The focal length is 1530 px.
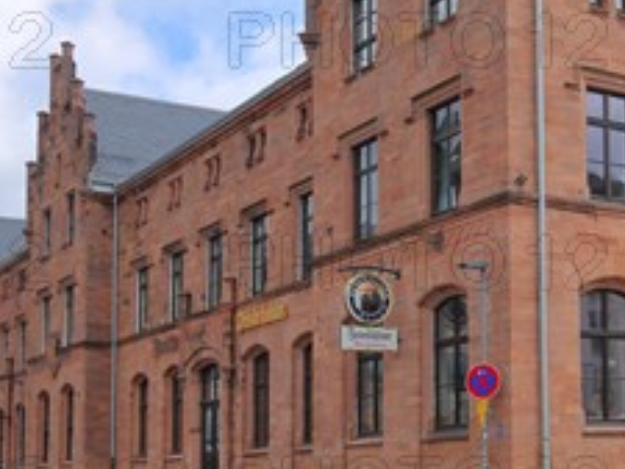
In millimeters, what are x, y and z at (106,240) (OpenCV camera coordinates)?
(-6545, 140, 50487)

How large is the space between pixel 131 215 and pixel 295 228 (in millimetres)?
13633

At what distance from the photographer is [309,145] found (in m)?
36.6

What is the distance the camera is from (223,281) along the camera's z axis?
41.1 metres

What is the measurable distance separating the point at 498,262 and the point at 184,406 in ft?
62.4

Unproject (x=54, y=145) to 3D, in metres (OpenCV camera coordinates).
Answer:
(-8.92, -3.13, 54.60)

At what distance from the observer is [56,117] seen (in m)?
54.5

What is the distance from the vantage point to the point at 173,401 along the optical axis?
4464 cm

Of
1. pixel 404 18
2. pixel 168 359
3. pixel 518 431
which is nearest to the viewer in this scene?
pixel 518 431

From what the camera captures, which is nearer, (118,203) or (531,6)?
(531,6)

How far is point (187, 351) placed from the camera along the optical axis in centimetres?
4307

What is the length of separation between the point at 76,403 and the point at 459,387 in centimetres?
2526

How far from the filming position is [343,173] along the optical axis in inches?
1241

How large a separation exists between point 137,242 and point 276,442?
1439 centimetres

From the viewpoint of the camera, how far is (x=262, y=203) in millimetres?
39439

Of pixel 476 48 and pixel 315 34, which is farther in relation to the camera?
pixel 315 34

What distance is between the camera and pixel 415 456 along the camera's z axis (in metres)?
27.8

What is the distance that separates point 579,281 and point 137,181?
2540 centimetres

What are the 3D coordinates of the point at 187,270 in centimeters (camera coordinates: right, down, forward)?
(-351, 100, 4440)

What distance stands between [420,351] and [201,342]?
1472cm

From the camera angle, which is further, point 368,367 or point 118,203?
point 118,203

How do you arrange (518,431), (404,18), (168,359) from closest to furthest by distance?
1. (518,431)
2. (404,18)
3. (168,359)

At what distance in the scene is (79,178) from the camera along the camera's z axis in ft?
169
